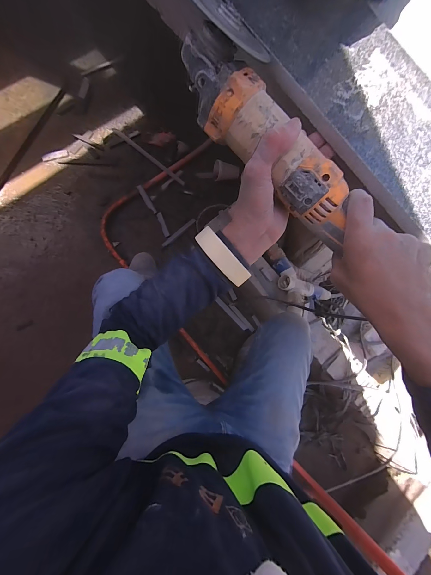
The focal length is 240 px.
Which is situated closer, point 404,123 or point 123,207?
point 404,123

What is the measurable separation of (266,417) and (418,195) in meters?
0.441

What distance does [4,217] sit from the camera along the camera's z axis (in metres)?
0.892

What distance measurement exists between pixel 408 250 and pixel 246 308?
0.763m

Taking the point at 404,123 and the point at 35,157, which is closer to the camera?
the point at 404,123

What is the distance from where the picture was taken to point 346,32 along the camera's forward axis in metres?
0.288

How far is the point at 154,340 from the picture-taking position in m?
0.342

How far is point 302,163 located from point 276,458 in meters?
0.514

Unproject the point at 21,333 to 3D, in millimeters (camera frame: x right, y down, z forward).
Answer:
(-704, 166, 876)

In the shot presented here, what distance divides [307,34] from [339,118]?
0.350ft

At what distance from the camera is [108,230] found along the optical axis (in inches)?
36.47

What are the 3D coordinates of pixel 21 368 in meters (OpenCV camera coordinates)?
(-0.709, 0.298, 0.885)

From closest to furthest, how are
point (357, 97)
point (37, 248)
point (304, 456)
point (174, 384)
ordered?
1. point (357, 97)
2. point (174, 384)
3. point (37, 248)
4. point (304, 456)

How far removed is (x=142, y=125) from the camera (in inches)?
40.67

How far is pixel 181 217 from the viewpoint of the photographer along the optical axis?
1033 millimetres

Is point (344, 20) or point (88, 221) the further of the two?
point (88, 221)

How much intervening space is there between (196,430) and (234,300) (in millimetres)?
607

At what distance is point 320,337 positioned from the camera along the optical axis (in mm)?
817

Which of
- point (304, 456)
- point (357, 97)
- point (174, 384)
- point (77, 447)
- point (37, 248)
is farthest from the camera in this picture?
point (304, 456)

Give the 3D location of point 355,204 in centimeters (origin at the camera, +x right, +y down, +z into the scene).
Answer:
(15.2, -9.1, 26.4)

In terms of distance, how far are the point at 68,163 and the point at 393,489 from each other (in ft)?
5.725

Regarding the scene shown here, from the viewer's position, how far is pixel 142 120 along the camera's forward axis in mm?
1035

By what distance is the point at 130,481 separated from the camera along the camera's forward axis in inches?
8.01
